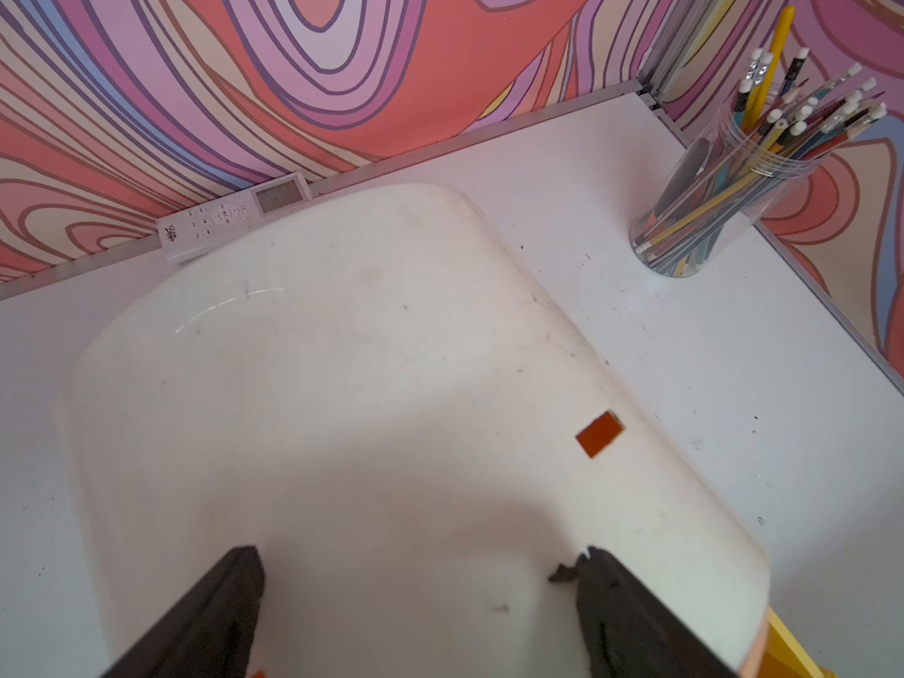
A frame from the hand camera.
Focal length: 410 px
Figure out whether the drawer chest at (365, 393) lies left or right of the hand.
I'm going with left.
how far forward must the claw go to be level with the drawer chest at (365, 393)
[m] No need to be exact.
0.04 metres more.
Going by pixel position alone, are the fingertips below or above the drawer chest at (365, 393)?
The fingertips appear below the drawer chest at (365, 393) in the photo.
